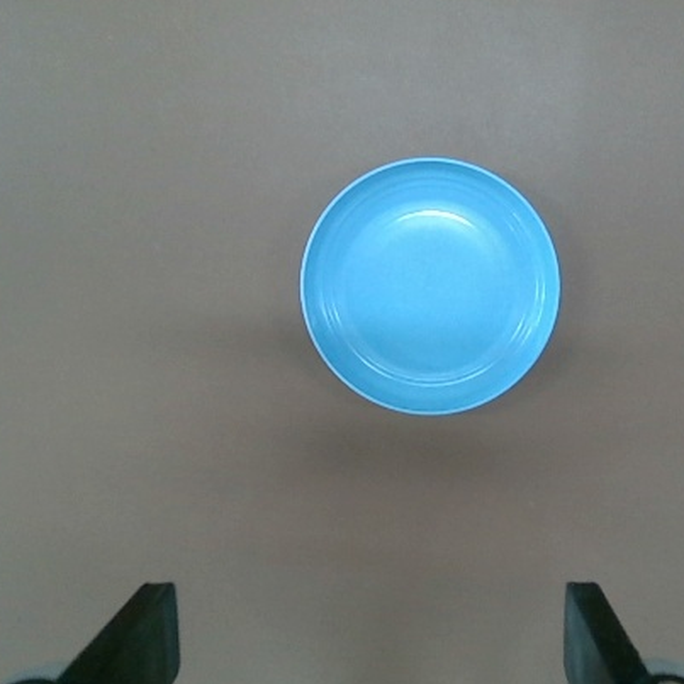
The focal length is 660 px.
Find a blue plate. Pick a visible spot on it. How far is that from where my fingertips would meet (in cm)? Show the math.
Where the fingertips would meet: pixel (373, 597), depth ≈ 16.4 cm
Blue plate: pixel (430, 277), depth ≈ 51.6 cm
Forward = object depth − fingertip depth = 51.6 − 16.4 = 35.2 cm
Right of the fingertips ≈ 2.3 cm
Down from the fingertips ≈ -11.8 cm
Total distance = √(forward² + right² + down²) = √(35.2² + 2.3² + (-11.8)²) = 37.2 cm
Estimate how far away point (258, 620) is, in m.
0.59
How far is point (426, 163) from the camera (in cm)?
48.0
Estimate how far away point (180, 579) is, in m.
0.58
